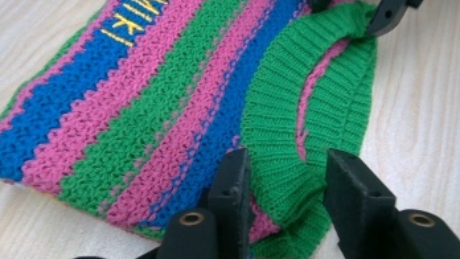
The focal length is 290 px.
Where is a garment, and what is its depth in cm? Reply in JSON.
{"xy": [114, 132], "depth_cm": 10.6}
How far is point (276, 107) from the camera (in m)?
0.12
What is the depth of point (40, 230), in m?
0.11
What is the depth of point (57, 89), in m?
0.11
